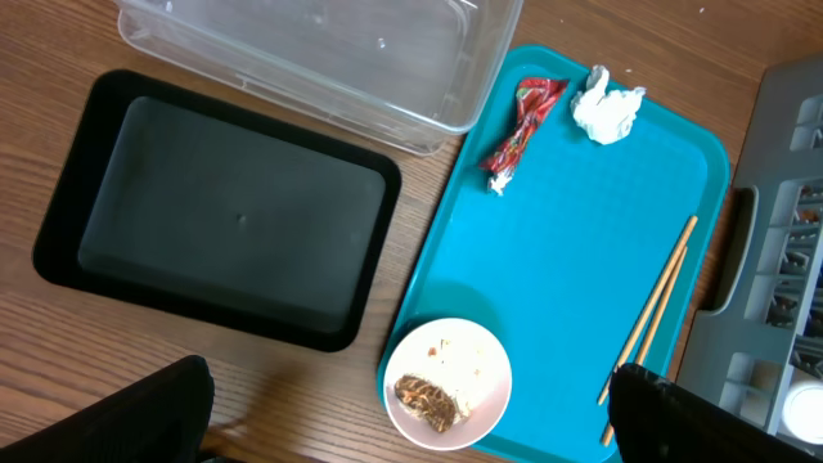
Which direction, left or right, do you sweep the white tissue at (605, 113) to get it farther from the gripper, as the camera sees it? right
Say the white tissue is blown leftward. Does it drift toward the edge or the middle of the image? the middle
